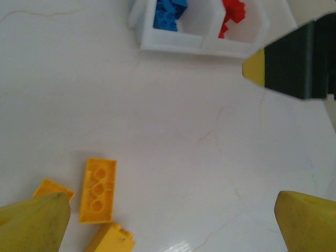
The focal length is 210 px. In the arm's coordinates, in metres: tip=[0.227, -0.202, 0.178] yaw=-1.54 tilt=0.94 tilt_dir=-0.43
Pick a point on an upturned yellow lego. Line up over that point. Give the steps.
Upturned yellow lego: at (98, 190)
Spot straight below the gripper: (99, 203)
Offset right in the picture ≈ -0.002 m
Offset up in the picture ≈ 0.013 m
Picture right, in the arm's axes = (cos(yaw), sin(yaw)) = (cos(-1.54), sin(-1.54)) = (0.031, -1.000)
Picture up, in the arm's axes = (-sin(yaw), cos(yaw)) = (1.000, 0.031)
Move = offset right * picture right + offset up * picture up = -0.002 * (0.031, -1.000) + 0.013 * (1.000, 0.031) = (0.013, 0.002) m
Goal = tip + move = (0.227, -0.202) + (0.013, 0.002) = (0.240, -0.200) m
Length of the move = sqrt(0.013^2 + 0.002^2) = 0.013 m
Lined up already (within 0.02 m)? 0.013 < 0.02, so yes
